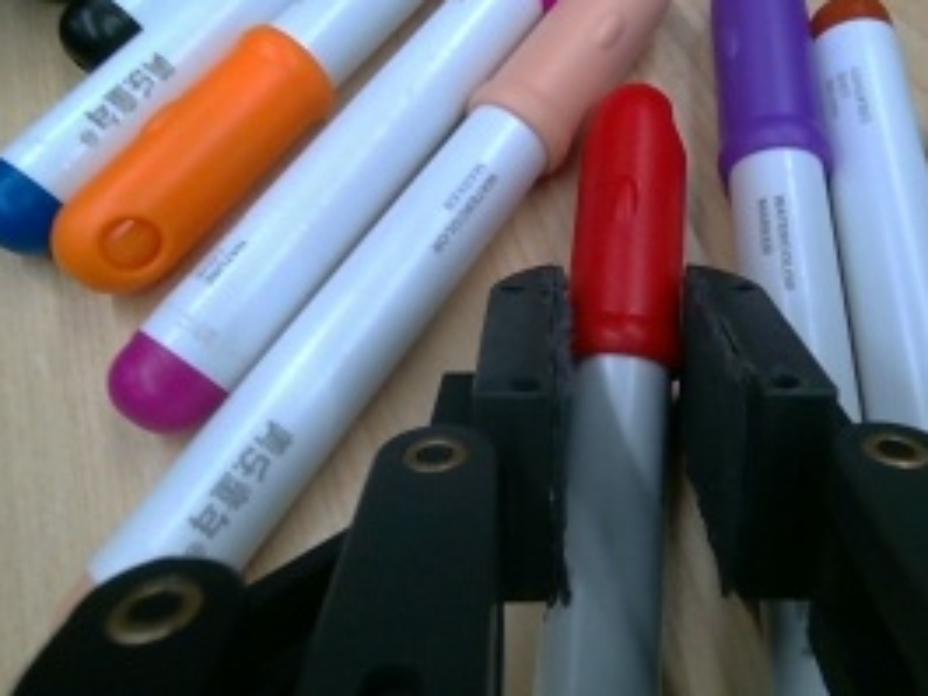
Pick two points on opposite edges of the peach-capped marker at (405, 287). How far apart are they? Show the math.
Actual span ≈ 1.3 cm
Opposite edges: (358, 248), (433, 310)
Span in pixels = √((433 - 358)² + (310 - 248)²) = 97 px
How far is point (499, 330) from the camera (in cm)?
8.0
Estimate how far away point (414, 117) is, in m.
0.116
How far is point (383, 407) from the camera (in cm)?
11.1
